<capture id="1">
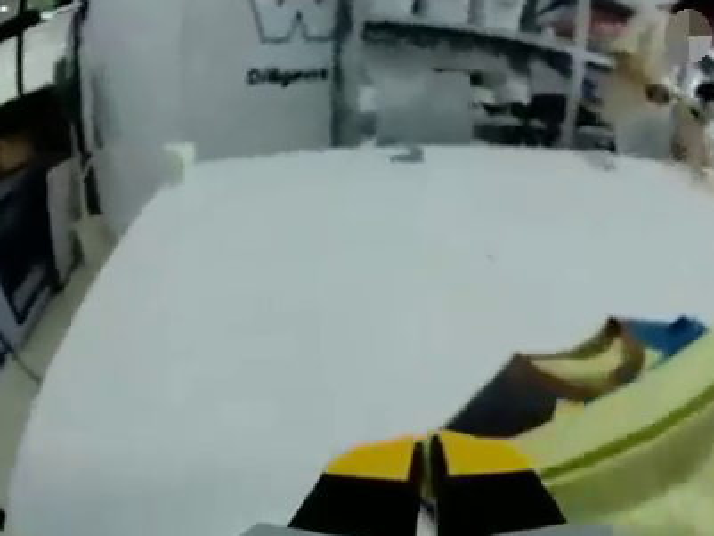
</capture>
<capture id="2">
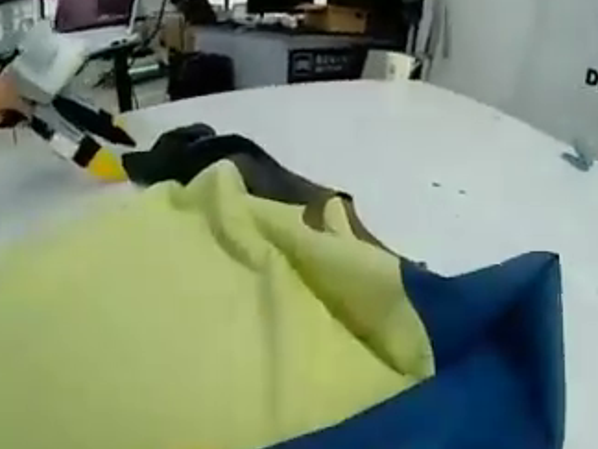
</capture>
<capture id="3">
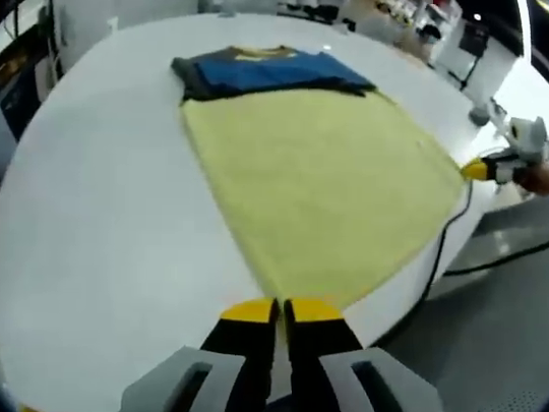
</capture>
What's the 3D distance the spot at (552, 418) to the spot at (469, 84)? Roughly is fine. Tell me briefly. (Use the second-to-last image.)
Somewhere around 9 feet.
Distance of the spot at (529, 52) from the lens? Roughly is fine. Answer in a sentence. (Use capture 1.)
It's about 8 feet away.
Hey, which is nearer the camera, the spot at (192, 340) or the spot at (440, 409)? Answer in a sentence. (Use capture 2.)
The spot at (440, 409) is nearer the lens.
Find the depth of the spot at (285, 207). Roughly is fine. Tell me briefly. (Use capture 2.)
Roughly 1 foot.
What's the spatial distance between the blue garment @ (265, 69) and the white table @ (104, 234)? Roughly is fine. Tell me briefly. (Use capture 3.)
Estimated: 1 foot.
